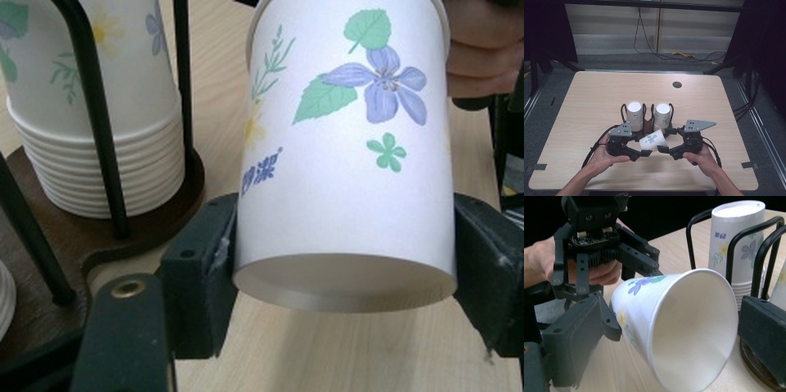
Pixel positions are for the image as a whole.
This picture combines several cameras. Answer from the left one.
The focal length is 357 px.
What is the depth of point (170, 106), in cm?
17.1
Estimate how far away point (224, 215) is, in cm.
8.2
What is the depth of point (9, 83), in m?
0.137
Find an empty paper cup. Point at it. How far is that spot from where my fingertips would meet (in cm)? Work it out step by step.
Where the fingertips would meet: at (338, 219), depth ~ 11.4 cm
Empty paper cup: at (346, 154), depth ~ 6.7 cm
Ahead = object depth - fingertip depth = 6.7 - 11.4 = -4.7 cm
Right of the fingertips ~ -0.2 cm
Down from the fingertips ~ -1.5 cm
Distance = sqrt(ahead**2 + right**2 + down**2) = sqrt((-4.7)**2 + (-0.2)**2 + (-1.5)**2) = 4.9 cm
